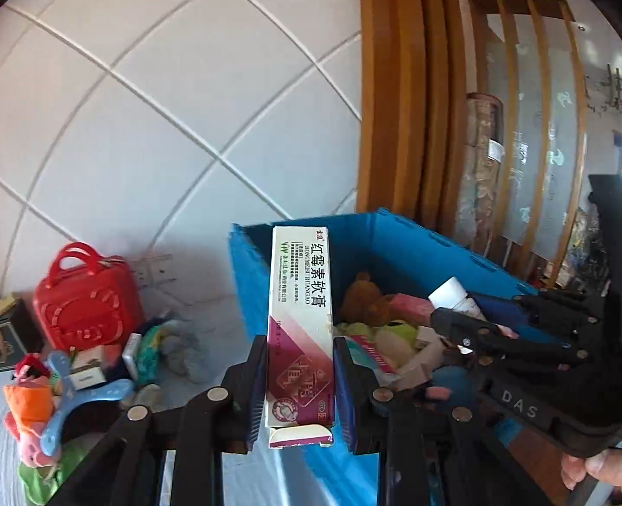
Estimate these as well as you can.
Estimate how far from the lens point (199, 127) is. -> 51.5 centimeters.
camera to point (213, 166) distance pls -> 57.2 centimeters.
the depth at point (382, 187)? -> 73.9 centimeters.
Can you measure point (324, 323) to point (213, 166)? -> 56.0 centimeters.
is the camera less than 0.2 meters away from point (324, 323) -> Yes.
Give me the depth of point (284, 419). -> 9.6 centimeters.
